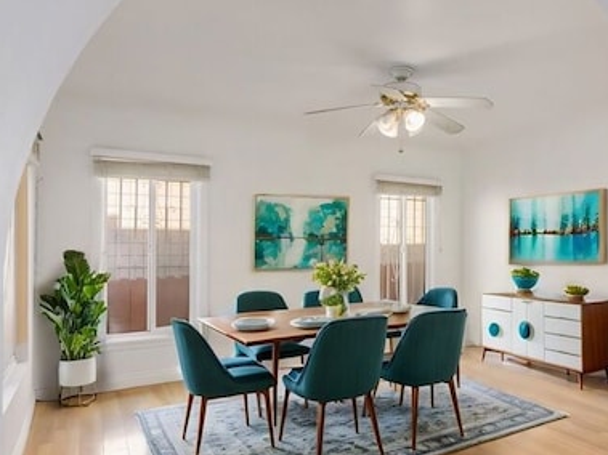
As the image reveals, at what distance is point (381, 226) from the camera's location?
228 inches

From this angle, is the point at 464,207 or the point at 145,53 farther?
the point at 464,207

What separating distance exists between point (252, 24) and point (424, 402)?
2984mm

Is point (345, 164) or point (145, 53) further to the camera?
point (345, 164)

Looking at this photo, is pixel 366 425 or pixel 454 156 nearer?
pixel 366 425

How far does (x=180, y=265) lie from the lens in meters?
4.99

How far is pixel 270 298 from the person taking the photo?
14.3 ft

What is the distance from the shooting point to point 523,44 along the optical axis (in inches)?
115

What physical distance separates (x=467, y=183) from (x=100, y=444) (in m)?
4.79

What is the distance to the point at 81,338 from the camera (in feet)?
13.4

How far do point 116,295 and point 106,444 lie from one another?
67.3 inches

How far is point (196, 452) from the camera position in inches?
117

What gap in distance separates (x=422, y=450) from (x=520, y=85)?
2.80m

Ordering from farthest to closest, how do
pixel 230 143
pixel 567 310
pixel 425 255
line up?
pixel 425 255, pixel 230 143, pixel 567 310

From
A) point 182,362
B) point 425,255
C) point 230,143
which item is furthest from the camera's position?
point 425,255

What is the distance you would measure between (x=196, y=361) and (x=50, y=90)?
1.78 m

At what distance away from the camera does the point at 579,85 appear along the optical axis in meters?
3.61

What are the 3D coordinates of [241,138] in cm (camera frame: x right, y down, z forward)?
(-59, -87, 510)

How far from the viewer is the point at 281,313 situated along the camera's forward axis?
3.88m

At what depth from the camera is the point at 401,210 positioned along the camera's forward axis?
5.93 meters

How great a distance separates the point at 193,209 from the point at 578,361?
153 inches

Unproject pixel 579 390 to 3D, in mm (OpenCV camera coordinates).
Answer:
(2408, 1423, 3886)

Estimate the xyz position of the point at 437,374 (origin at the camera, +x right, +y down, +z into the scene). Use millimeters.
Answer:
(858, 946, 3005)
